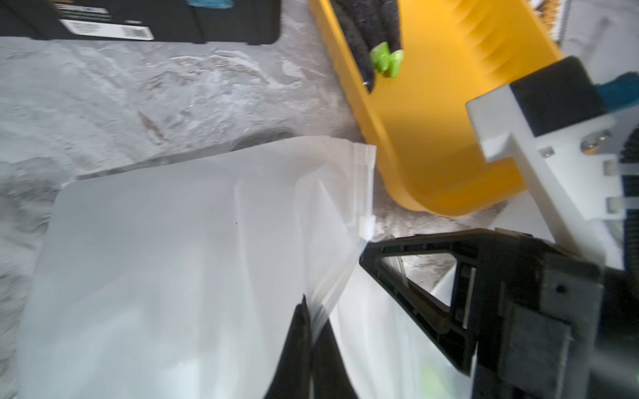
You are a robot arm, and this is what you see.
Give the depth of the tray located at x=436, y=132 relative to the camera.
Answer:
About 31.3 centimetres
Give the depth of the spot at x=562, y=128 relative to the camera.
Answer:
About 11.1 centimetres
Give the depth of the spot at x=576, y=338 relative to the camera.
Answer:
About 8.6 centimetres
Give the depth of the spot at x=327, y=110 relative to the camera.
Answer:
About 30.0 centimetres
Give the depth of the spot at x=344, y=103 relative to the camera.
Answer:
About 30.5 centimetres
Give the depth of the spot at x=81, y=17 relative to the camera.
Answer:
About 23.9 centimetres
